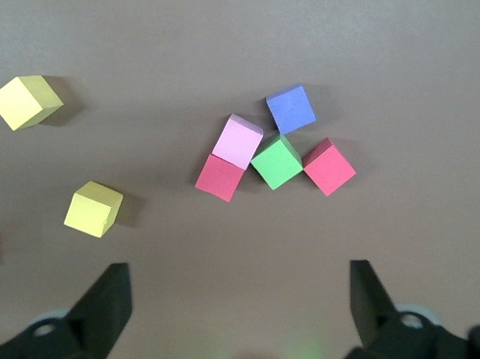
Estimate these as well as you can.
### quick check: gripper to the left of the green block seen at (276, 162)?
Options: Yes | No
Yes

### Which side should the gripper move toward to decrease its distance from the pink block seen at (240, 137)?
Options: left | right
left

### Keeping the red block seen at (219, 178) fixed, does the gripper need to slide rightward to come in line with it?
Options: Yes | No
No

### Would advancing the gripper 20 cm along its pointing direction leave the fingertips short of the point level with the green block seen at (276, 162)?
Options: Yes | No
Yes

